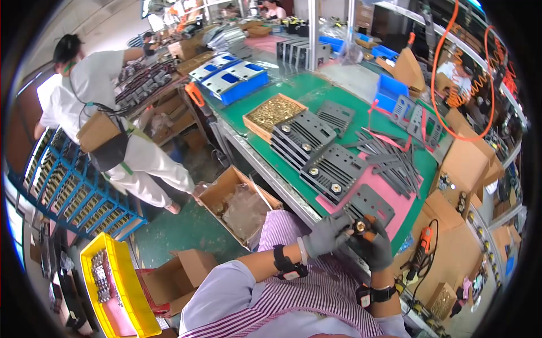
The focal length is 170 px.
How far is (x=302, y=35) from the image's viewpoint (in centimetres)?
141.2

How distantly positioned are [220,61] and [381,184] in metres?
1.126

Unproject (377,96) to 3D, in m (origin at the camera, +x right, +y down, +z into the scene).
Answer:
(0.558, -0.363, 0.713)

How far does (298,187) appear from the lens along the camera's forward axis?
54.2 cm

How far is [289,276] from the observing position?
350 mm

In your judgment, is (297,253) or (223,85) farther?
(223,85)

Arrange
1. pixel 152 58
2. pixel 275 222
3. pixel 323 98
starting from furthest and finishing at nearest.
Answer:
pixel 152 58
pixel 323 98
pixel 275 222

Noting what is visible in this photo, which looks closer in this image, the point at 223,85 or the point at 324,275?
the point at 324,275

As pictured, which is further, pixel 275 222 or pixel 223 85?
pixel 223 85

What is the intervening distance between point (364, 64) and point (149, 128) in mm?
1858

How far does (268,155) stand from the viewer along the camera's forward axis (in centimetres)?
61.5

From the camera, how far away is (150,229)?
48.01 inches

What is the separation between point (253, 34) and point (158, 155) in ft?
5.532

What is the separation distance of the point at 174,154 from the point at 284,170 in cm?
138.2

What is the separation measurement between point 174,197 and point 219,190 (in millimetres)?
654

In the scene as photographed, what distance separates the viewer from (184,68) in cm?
112.7

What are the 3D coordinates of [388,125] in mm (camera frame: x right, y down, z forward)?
(544, -190, 642)

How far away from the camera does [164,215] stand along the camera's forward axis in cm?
129.8

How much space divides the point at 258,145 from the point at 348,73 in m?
0.799

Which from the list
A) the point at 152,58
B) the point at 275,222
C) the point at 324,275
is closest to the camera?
the point at 324,275

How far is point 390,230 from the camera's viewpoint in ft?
1.369

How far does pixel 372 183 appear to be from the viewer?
499 mm

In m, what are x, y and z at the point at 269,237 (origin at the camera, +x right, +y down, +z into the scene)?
(0.000, 0.247, 0.571)
